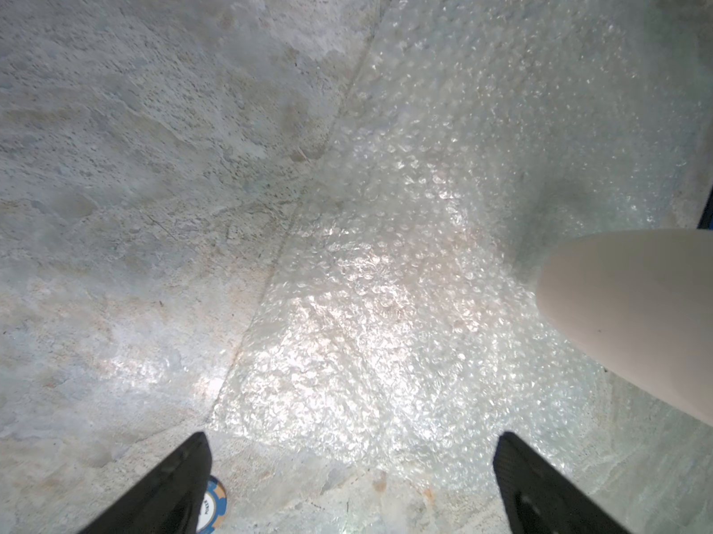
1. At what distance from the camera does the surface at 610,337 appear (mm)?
153
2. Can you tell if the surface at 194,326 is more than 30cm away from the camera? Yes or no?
No.
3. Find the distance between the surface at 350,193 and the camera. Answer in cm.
18
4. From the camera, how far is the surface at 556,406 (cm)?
27
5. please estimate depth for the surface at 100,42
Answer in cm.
14
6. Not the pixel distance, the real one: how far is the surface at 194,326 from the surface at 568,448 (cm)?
34
